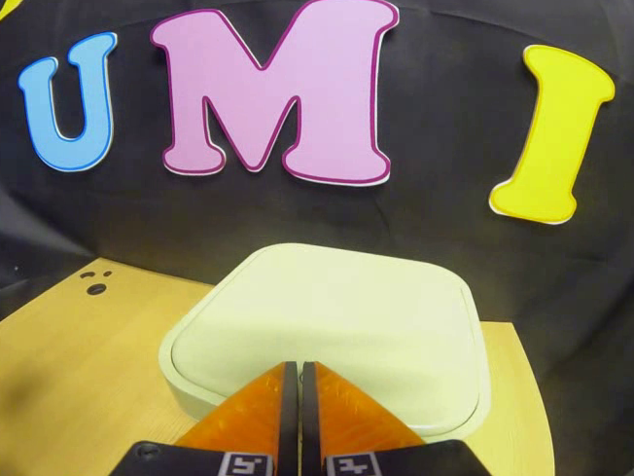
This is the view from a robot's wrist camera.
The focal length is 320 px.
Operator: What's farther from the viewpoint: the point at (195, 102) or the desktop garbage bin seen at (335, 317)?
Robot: point at (195, 102)
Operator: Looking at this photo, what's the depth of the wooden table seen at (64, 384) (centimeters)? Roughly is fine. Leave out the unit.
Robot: 33
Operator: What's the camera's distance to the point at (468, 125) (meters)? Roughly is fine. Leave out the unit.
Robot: 0.35
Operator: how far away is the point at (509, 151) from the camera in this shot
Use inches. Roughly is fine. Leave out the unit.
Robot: 14
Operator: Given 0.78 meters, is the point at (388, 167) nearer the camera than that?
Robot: yes
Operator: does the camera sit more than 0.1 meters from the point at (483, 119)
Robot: yes
